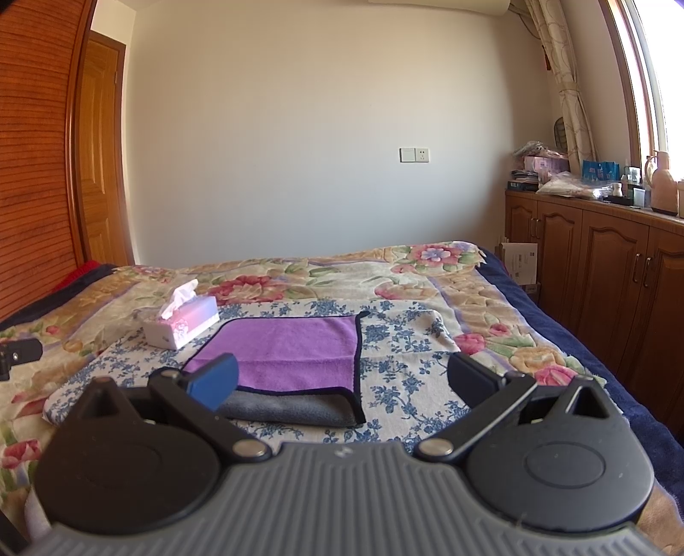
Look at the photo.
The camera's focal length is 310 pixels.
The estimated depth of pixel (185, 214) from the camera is 5.8 ft.
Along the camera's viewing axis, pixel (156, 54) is 4.7 ft out.
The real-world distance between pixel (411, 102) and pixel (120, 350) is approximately 5.7 ft.
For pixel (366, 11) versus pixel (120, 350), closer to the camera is pixel (120, 350).
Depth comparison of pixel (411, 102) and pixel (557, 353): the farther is pixel (411, 102).
